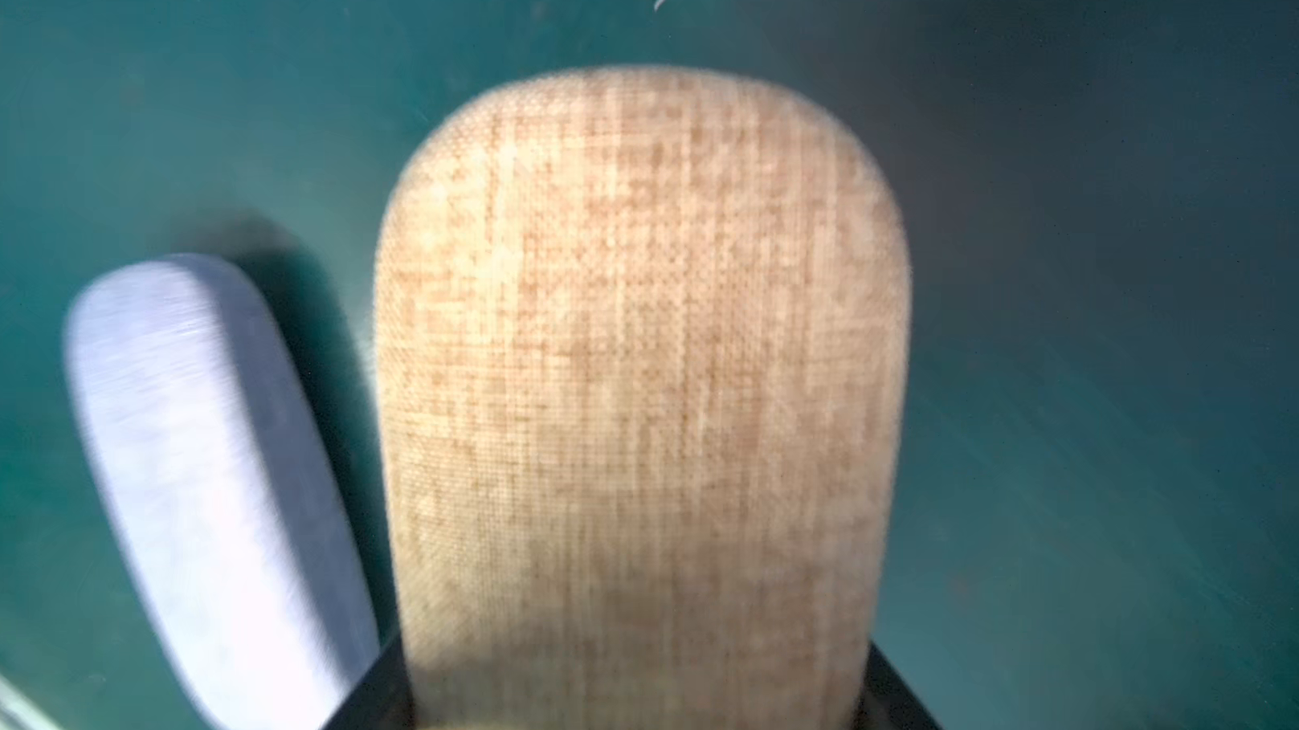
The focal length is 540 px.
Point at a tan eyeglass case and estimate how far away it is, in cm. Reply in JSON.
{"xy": [638, 416], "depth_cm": 5.8}
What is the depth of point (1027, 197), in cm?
14.6
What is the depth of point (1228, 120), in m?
0.14
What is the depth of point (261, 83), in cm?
17.9
